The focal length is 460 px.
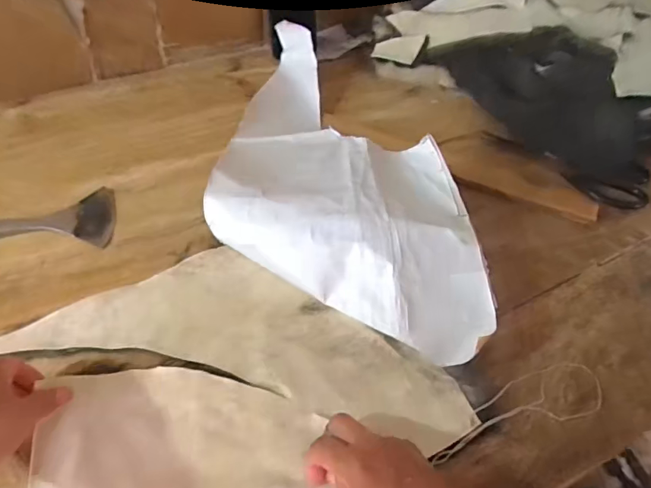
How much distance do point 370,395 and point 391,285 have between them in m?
0.10

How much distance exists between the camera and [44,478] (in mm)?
356

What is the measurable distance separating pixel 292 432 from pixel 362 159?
0.987 ft

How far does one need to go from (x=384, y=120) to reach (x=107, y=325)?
46.3cm

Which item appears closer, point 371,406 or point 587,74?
point 371,406

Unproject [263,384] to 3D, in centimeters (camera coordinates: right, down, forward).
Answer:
(-5.5, 12.5, 41.2)

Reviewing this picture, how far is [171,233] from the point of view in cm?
53.0

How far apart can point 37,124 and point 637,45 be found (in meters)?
0.86

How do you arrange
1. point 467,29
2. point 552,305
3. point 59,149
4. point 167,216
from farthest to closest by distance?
point 467,29, point 59,149, point 167,216, point 552,305

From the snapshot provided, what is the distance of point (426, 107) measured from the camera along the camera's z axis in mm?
699

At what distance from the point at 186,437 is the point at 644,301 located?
18.89 inches

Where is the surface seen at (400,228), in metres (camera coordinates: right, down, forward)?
(0.074, -0.015, 0.458)

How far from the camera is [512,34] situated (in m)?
0.68

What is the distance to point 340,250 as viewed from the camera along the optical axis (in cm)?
45.4

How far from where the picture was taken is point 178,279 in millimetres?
477

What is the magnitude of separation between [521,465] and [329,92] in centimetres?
56.2

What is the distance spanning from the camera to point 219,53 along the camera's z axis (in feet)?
2.50

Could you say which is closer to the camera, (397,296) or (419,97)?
(397,296)

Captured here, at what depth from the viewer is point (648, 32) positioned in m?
0.67

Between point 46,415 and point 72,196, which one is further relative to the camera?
point 72,196

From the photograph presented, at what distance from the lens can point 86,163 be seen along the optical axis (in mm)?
587

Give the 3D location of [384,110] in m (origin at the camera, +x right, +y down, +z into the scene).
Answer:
(0.089, -0.201, 0.698)

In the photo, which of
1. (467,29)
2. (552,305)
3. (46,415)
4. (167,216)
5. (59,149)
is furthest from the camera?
(467,29)
